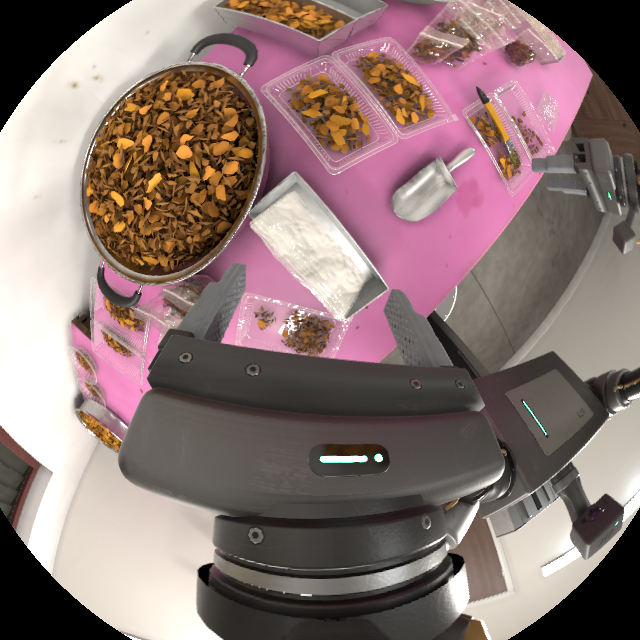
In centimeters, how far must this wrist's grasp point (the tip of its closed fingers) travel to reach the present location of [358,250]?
22.4

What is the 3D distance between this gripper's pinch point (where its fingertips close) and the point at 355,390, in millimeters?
101

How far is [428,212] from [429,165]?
89 mm

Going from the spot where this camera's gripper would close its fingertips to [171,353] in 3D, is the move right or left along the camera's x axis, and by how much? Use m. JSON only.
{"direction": "left", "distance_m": 0.044}

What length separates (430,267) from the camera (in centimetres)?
40.8

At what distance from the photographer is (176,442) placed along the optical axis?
0.120 ft

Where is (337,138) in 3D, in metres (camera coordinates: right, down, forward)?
(0.028, -0.288, 0.272)

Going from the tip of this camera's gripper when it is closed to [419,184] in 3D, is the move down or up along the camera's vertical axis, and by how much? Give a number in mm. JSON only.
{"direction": "up", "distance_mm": 220}

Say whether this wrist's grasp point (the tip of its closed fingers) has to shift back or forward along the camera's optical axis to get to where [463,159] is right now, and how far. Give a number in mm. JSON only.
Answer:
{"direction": "forward", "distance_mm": 117}

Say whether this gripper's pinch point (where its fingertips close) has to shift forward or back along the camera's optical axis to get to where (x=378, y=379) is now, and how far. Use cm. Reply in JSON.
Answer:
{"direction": "back", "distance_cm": 8.6}

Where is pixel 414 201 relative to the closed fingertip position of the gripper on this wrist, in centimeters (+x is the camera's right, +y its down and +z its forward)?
(17.1, -19.2, 18.8)

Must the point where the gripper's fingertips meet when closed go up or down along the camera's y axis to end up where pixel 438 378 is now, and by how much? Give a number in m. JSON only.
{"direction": "down", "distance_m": 0.043}

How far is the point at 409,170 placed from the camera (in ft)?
1.030

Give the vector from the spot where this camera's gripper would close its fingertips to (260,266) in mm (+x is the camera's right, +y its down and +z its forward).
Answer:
(-109, -77, 243)

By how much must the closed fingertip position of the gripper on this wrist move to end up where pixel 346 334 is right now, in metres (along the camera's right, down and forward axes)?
(0.057, 0.053, 0.326)

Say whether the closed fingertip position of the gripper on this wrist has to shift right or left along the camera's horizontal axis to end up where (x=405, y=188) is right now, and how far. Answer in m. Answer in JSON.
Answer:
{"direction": "right", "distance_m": 0.148}

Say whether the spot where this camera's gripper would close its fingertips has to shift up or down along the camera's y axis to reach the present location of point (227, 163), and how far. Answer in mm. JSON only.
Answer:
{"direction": "up", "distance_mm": 182}

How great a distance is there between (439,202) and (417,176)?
0.062 metres

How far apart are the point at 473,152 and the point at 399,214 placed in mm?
203

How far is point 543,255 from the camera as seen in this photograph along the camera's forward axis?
1108mm
